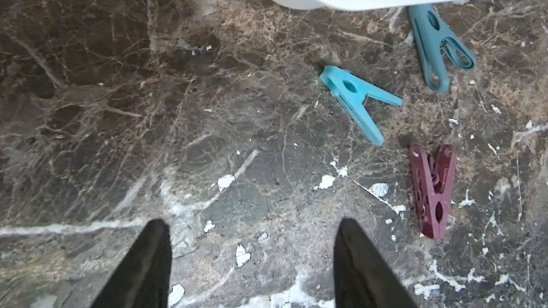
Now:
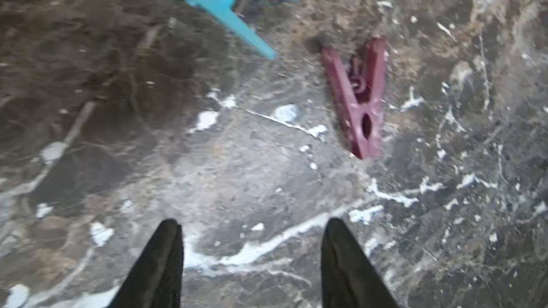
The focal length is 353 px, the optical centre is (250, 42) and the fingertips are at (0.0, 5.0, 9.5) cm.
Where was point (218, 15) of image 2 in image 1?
[352, 106]
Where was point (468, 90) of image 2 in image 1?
[506, 201]
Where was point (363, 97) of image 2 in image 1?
[437, 189]
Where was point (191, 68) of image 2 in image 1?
[322, 140]
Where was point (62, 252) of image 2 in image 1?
[213, 264]
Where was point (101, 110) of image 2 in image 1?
[261, 158]
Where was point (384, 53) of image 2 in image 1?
[455, 158]
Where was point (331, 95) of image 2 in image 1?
[412, 183]
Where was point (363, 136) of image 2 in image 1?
[436, 221]
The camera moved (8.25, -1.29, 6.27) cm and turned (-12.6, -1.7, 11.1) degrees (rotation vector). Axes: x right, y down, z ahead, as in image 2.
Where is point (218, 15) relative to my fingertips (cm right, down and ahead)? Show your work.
Same point in image 1: (352, 106)
Lens distortion: small
Without the rotation = (352, 106) rotated by (12.6, 1.7, -11.1) degrees = (365, 7)
Parallax in x = 365 - 218 = 147 px
Pixels from centre = 365 - 250 = 115 px
Depth = (focal length * move right - pixels from centre * move ahead) / parallax = (353 * 8.25 - 115 * 6.27) / 147 = (2912.25 - 721.05) / 147 = 2191.2 / 147 = 14.9 cm
Right of the camera = (x - centre x) * depth / focal length = (218 - 250) * 14.9 / 353 = -1.4 cm
Down from the camera = (y - centre y) * depth / focal length = (15 - 42) * 14.9 / 353 = -1.1 cm
From the fingertips = (right, down, depth) - fingertips = (-1.4, -1.1, 14.9) - (0.0, 5.0, 9.5) = (-1.4, -6.1, 5.4) cm
Is that point where the fingertips would close? no
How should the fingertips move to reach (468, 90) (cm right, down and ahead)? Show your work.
Same point in image 1: (506, 201)
Lens distortion: small
Without the rotation = (506, 201) rotated by (12.6, 1.7, -11.1) degrees = (525, 68)
Parallax in x = 525 - 468 = 57 px
Pixels from centre = 525 - 250 = 275 px
Depth = (focal length * move right - pixels from centre * move ahead) / parallax = (353 * 8.25 - 275 * 6.27) / 57 = (2912.25 - 1724.25) / 57 = 1188 / 57 = 20.8 cm
Right of the camera: about 12.9 cm
Down from the camera: about 2.7 cm
From the fingertips = (right, down, depth) - fingertips = (12.9, 2.7, 20.8) - (0.0, 5.0, 9.5) = (12.9, -2.3, 11.3) cm
Is that point where the fingertips would close? no
